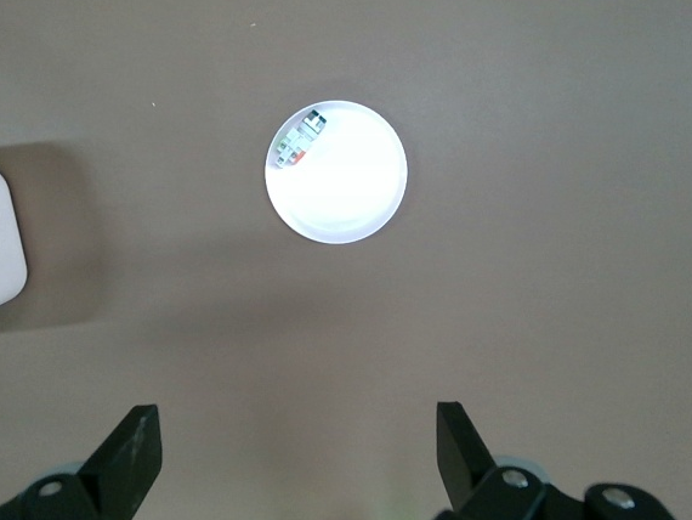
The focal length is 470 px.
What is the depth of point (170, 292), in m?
0.66
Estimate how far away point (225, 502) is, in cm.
70.9
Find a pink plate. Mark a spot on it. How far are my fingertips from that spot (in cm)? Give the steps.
Where the fingertips would meet: at (298, 412), depth ~ 16.4 cm
Pink plate: at (350, 196), depth ~ 62.6 cm
Forward = object depth - fingertip depth = 62.6 - 16.4 = 46.2 cm
Right of the fingertips ~ 3.9 cm
Down from the fingertips ~ -12.0 cm
Total distance = sqrt(forward**2 + right**2 + down**2) = sqrt(46.2**2 + 3.9**2 + (-12.0)**2) = 47.9 cm
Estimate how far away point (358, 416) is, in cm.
67.9
